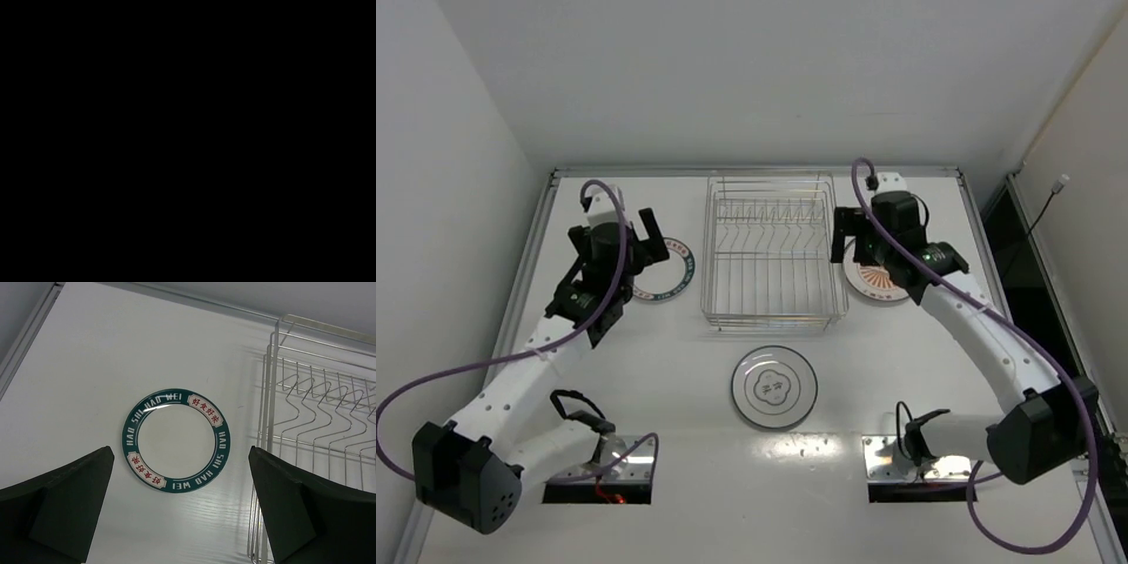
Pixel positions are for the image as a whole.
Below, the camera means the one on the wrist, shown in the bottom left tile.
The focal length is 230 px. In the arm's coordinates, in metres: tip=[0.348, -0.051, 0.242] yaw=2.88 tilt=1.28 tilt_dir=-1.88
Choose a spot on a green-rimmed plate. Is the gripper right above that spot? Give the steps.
Green-rimmed plate: pixel (177, 439)
Where the gripper would land: (162, 494)
Error right in the image ≈ 0.022 m
Error up in the image ≈ 0.092 m
Image right, in the arm's axes = (cos(yaw), sin(yaw)) = (cos(2.88), sin(2.88)) = (-0.966, 0.259)
Image up, in the arm's axes = (-sin(yaw), cos(yaw)) = (-0.259, -0.966)
Move = error right * image right + error up * image up = 0.022 * (-0.966, 0.259) + 0.092 * (-0.259, -0.966) = (-0.045, -0.083) m
Goal = tip + move = (0.348, -0.051) + (-0.045, -0.083) = (0.303, -0.134) m
Length of the move = sqrt((-0.045)^2 + (-0.083)^2) = 0.094 m
Lined up (within 0.02 m)? 0.094 >= 0.02, so no
